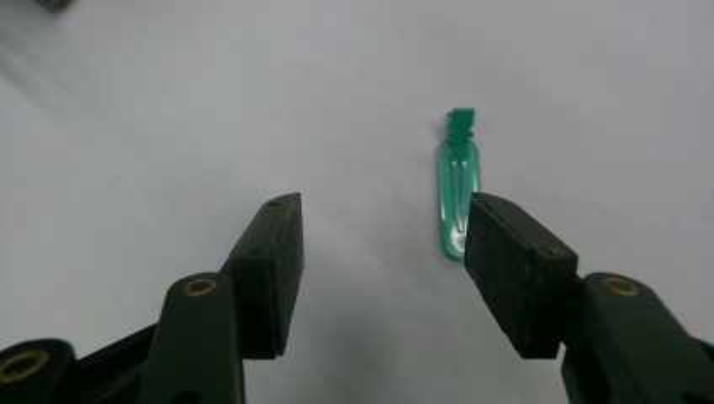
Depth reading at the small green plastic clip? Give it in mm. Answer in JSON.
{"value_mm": 133}
